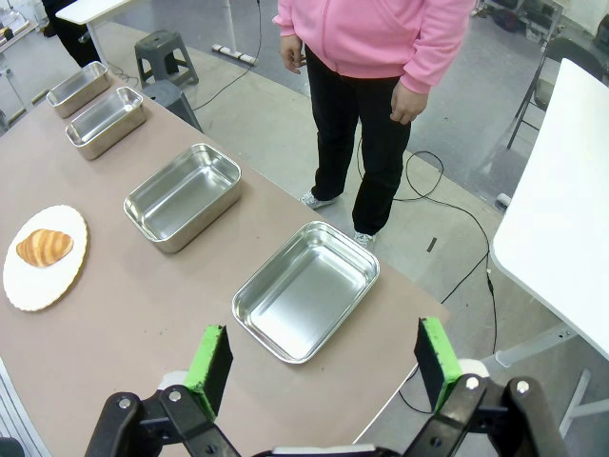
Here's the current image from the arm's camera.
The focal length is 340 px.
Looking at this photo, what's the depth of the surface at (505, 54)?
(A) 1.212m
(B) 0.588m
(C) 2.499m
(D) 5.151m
C
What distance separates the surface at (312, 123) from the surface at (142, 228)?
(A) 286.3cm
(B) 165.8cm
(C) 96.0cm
B
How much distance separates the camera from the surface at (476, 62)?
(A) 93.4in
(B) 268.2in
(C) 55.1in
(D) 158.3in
A
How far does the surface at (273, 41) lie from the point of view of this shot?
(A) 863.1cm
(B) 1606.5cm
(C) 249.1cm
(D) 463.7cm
C
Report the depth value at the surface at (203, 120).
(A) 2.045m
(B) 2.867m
A
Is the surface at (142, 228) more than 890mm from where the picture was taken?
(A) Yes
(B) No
B
